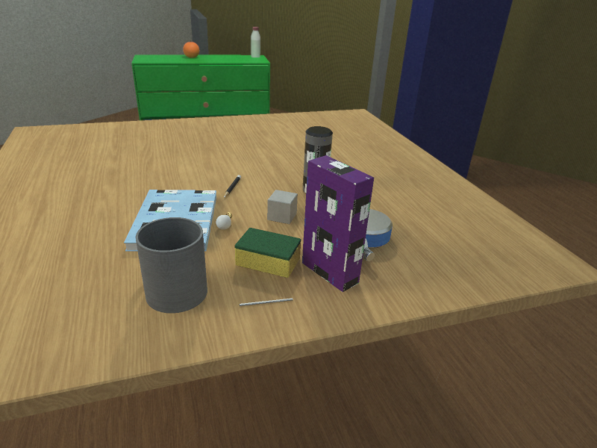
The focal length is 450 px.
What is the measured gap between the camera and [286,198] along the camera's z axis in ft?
2.681

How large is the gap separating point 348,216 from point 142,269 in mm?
280

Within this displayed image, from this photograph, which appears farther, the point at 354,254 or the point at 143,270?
the point at 354,254

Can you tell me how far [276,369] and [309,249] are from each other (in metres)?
0.815

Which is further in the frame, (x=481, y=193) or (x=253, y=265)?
(x=481, y=193)

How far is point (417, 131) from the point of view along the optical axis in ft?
7.723

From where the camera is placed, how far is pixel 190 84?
7.181 ft

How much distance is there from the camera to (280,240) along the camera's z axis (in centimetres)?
70.3

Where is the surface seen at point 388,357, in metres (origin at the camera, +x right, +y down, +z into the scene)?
(0.291, 0.432, 1.456)

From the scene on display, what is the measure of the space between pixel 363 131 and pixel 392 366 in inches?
29.02

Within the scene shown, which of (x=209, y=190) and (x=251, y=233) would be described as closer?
(x=251, y=233)

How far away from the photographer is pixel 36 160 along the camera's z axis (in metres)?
1.016

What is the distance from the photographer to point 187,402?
50.31 inches

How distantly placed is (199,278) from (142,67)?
1800 mm

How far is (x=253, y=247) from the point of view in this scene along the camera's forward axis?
0.684 m

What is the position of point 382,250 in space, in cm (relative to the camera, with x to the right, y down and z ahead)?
(14.3, 4.5, 76.3)

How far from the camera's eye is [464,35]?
215.9 cm
